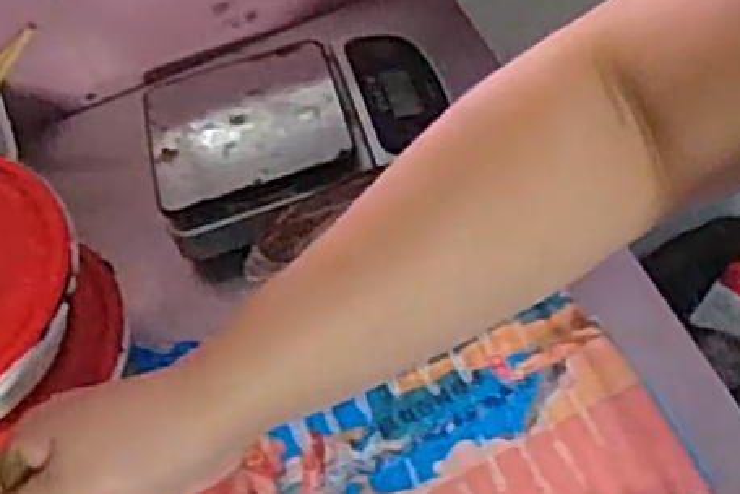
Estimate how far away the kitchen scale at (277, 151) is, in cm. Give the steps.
Edge pixels: (155, 196), (429, 59)
Physical size ≈ 19.9 cm
Apparent size = √((429 − 155)² + (196 − 59)²) = 306 px
Focal length ≈ 1020 px
Distance = focal length × physical size / apparent size = 1020 × 19.9 / 306 = 66.3 cm
